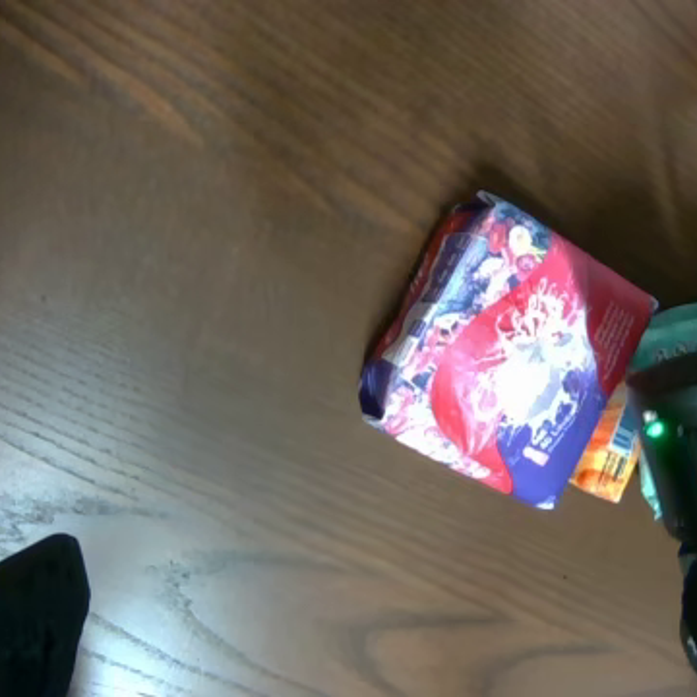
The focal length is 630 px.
Relative to where the hand is now, is the red packet located at x=512, y=349 left or right? right
10 cm forward along the gripper axis — would that still leave it short of the red packet located at x=512, y=349? yes
